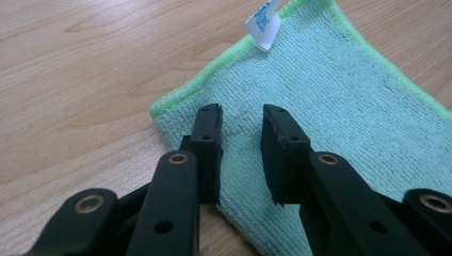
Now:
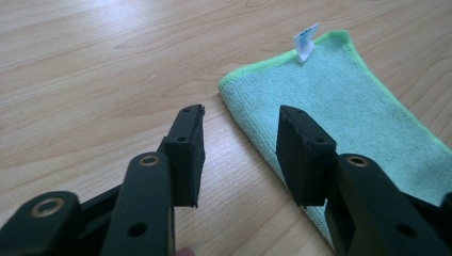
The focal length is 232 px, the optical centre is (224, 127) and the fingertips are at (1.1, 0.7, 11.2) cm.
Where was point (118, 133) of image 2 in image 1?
[67, 152]
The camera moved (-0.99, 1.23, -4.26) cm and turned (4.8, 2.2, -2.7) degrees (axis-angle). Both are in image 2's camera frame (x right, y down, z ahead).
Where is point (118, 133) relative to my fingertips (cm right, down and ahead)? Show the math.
Same point in image 1: (67, 152)
Lens distortion: small
Without the rotation = (67, 152) rotated by (-4.8, -2.2, 2.7) degrees = (50, 165)
Parallax in x = 50 - 118 = -68 px
Pixels from centre = 50 - 224 = -174 px
Depth = (focal length * move right - pixels from centre * move ahead) / parallax = (232 * (-0.99) - (-174) * (-4.26)) / (-68) = (-229.68 - 741.24) / (-68) = -970.92 / (-68) = 14.3 cm
Right of the camera = (x - centre x) * depth / focal length = (118 - 224) * 14.3 / 232 = -6.5 cm
Down from the camera = (y - centre y) * depth / focal length = (133 - 127) * 14.3 / 232 = 0.4 cm
Offset = (right, down, depth) - fingertips = (-6.5, 0.4, 14.3) - (1.1, 0.7, 11.2) = (-7.6, -0.3, 3.1) cm
Is that point where the fingertips would close? no
